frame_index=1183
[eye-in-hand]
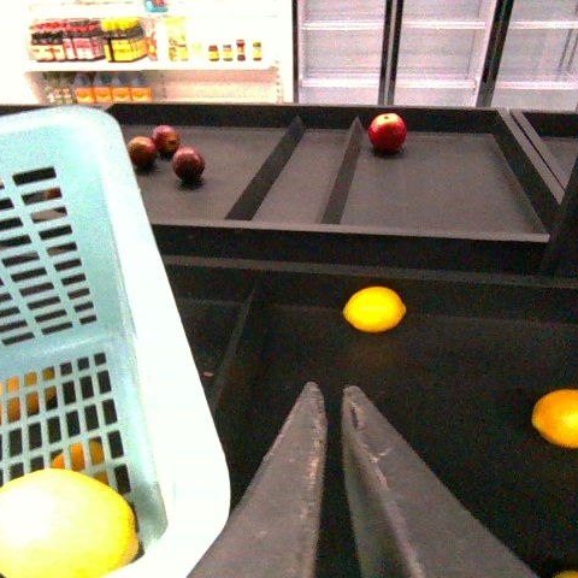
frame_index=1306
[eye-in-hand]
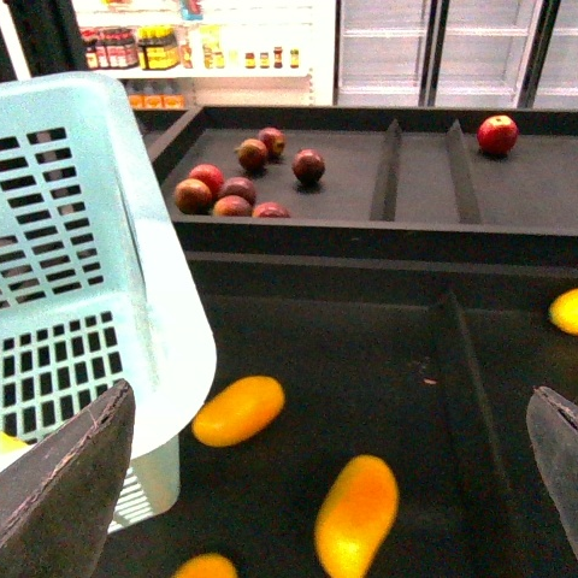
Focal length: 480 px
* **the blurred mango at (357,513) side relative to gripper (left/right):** right
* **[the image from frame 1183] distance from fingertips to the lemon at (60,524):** 23.9 cm
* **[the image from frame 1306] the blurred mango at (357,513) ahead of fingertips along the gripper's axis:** 20.9 cm
